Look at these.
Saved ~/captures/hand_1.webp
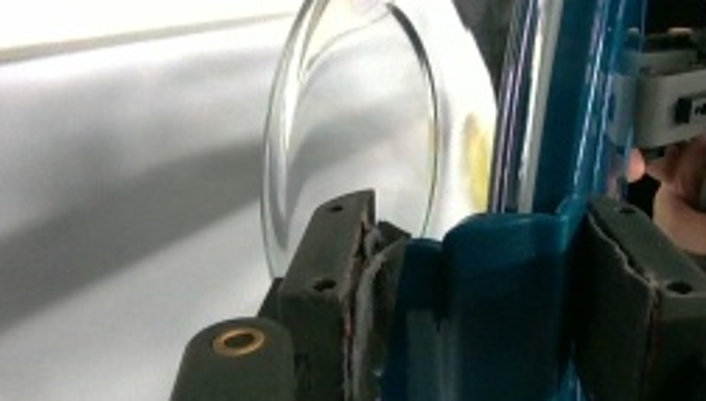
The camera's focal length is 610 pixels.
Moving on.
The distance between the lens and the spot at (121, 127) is 10 in.
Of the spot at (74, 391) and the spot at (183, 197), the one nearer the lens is the spot at (74, 391).
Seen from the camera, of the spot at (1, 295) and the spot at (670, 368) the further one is the spot at (1, 295).
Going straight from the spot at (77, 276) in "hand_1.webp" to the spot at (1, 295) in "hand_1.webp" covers 1 in.
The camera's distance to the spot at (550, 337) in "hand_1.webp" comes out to 3 in.
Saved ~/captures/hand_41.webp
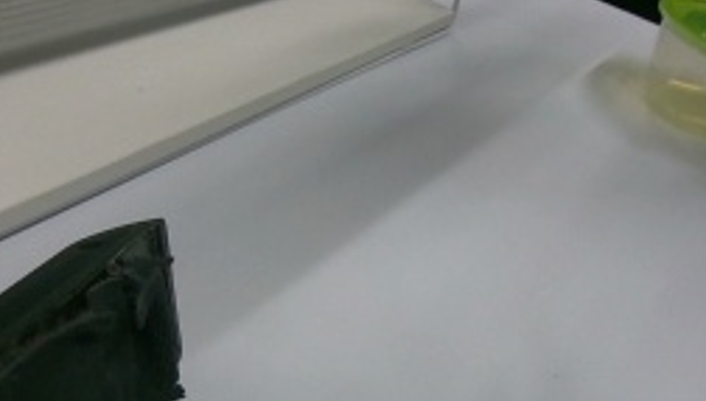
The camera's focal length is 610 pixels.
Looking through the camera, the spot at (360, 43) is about 14 in away.
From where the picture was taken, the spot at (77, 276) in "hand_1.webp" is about 9 in away.
